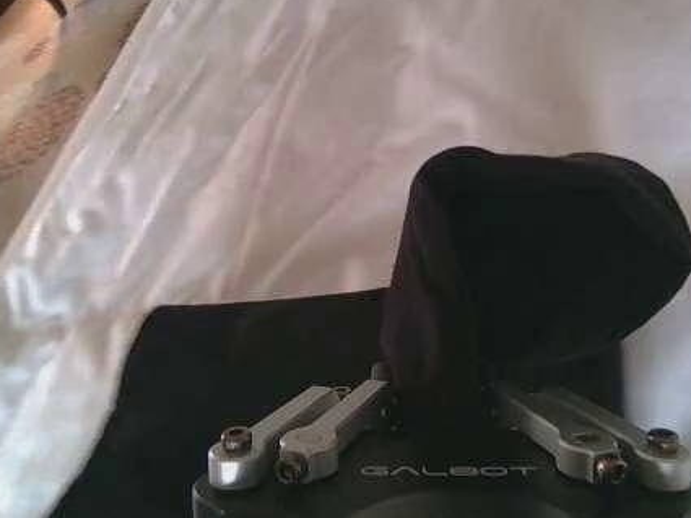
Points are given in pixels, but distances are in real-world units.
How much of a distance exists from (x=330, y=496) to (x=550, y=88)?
37.2cm

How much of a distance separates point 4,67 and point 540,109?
3974 mm

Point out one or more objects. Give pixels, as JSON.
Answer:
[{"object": "dark fabric", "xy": [524, 267]}]

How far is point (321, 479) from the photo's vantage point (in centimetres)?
12.7

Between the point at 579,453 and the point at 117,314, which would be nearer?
the point at 579,453

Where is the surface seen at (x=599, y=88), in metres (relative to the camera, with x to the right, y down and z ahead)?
(0.167, -0.113, 0.402)

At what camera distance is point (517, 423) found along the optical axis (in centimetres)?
14.5

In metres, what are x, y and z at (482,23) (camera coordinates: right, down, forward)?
(0.109, -0.188, 0.491)

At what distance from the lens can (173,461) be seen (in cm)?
39.7

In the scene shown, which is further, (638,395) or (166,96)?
(166,96)

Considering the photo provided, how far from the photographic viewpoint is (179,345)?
44.8 centimetres

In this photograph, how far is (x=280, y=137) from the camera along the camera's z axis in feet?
1.794

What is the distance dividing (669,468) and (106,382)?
17.74 inches

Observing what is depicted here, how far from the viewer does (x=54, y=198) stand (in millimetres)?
740

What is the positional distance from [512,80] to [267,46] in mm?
310

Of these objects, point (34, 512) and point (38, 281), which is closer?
point (34, 512)

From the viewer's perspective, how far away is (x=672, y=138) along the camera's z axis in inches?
14.12

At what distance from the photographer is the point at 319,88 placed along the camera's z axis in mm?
558
